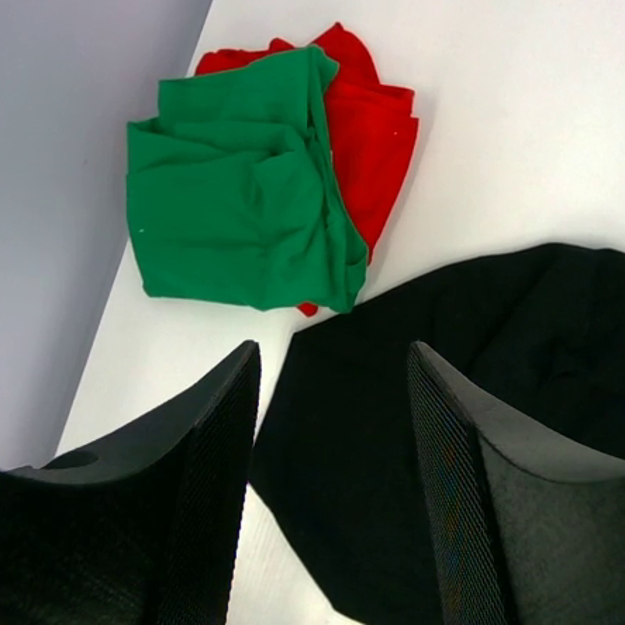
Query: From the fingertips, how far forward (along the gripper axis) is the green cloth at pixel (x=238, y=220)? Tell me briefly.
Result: The green cloth at pixel (x=238, y=220) is 27.8cm ahead.
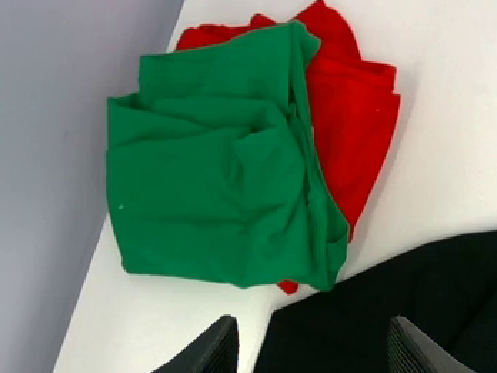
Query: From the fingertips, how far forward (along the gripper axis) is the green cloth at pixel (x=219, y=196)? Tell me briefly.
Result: The green cloth at pixel (x=219, y=196) is 28.0cm ahead.
